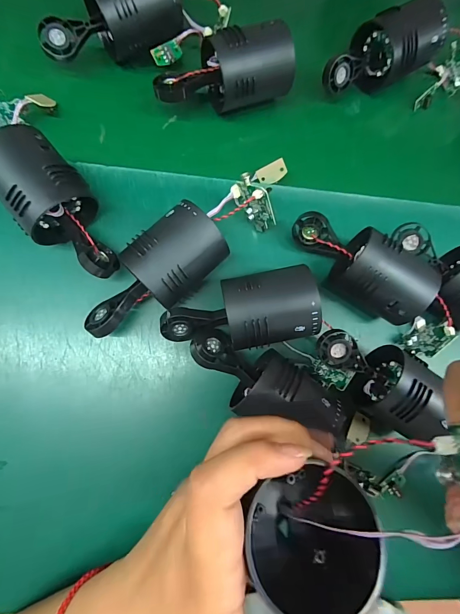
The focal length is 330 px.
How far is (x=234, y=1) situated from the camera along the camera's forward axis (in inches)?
21.59

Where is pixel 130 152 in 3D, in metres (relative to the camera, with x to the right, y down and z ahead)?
(-0.088, -0.137, 0.290)

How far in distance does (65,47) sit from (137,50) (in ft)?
0.19

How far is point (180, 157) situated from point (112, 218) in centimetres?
8.3

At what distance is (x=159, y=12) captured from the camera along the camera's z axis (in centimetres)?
26.4

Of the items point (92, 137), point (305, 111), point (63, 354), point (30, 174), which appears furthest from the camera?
point (305, 111)

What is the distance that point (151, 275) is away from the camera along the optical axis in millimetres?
221

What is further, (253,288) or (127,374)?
(127,374)

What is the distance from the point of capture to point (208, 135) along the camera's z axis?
30.2 centimetres

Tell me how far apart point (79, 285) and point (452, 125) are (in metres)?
0.42

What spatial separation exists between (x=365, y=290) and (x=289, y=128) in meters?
0.18

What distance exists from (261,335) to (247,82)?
0.20 metres

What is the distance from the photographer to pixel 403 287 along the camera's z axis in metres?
0.24

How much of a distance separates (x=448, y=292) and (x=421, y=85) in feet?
0.76

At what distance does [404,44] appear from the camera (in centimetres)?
28.0

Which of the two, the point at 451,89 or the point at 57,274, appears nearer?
the point at 57,274

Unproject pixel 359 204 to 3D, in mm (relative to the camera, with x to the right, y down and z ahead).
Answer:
(119, -95, 301)

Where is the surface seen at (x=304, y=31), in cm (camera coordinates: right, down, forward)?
(13.0, -47.8, 56.8)

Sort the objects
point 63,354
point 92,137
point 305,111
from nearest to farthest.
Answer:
point 63,354 → point 92,137 → point 305,111

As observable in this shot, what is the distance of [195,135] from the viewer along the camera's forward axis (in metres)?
0.30

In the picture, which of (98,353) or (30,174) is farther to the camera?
(98,353)

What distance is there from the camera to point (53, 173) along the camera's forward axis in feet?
0.73

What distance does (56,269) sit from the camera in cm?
26.5
